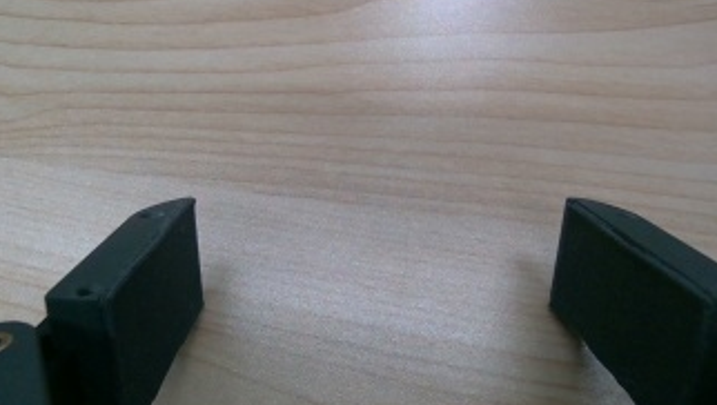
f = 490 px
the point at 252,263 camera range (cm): 10.8
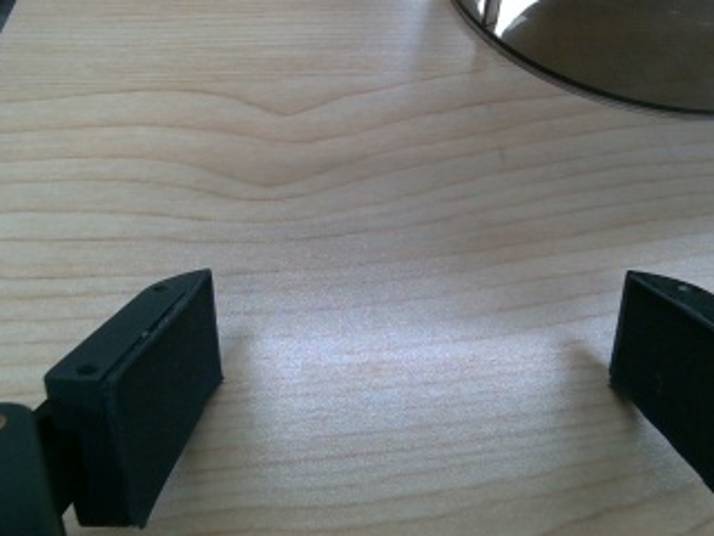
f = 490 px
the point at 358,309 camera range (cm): 10.9
